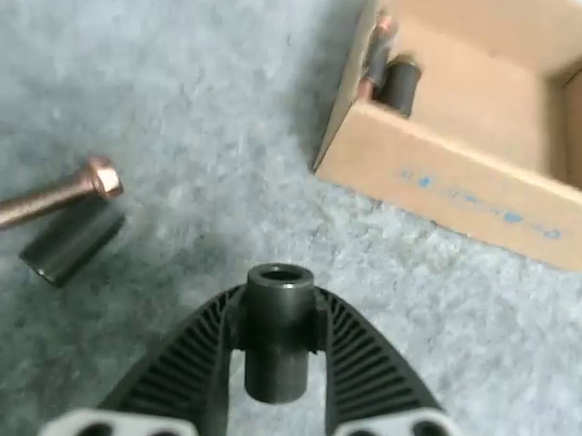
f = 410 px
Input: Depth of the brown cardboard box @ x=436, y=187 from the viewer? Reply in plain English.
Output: It's roughly 190 millimeters from the lens.
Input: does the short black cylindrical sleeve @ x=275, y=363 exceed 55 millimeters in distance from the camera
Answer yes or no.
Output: Yes
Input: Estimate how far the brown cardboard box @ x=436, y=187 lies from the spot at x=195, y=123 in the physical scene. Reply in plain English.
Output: Around 119 millimeters.
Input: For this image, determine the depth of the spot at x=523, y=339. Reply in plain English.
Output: It's about 200 millimeters away.
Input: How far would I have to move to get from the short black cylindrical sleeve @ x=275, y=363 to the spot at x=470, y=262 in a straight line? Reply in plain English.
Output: ~136 millimeters
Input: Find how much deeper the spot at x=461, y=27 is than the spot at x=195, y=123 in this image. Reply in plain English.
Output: The gap is 77 millimeters.
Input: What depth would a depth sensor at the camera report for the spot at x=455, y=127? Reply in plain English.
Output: 248 millimeters or so.
